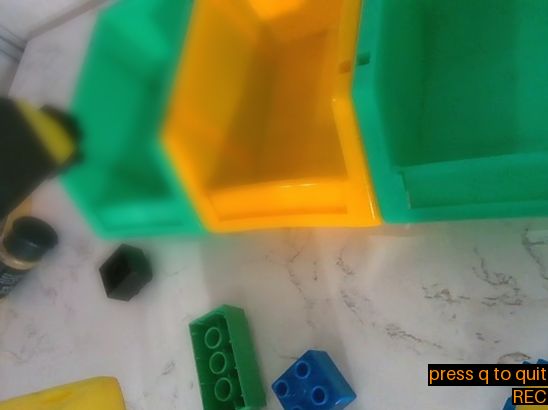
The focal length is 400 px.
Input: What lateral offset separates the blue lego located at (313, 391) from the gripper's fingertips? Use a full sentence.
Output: The off-center distance of the blue lego located at (313, 391) from the gripper centerline is 4mm to the left.
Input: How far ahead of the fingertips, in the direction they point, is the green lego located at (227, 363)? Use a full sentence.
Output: The approach-axis offset between the TCP and the green lego located at (227, 363) is 114mm.
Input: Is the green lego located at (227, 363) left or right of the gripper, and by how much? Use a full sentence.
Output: The lateral shift required before the jaws line up with the green lego located at (227, 363) is 55mm to the left.
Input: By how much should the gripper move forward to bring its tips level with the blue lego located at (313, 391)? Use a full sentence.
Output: The forward distance from the fingertips along the gripper's axis to the blue lego located at (313, 391) is 84mm.
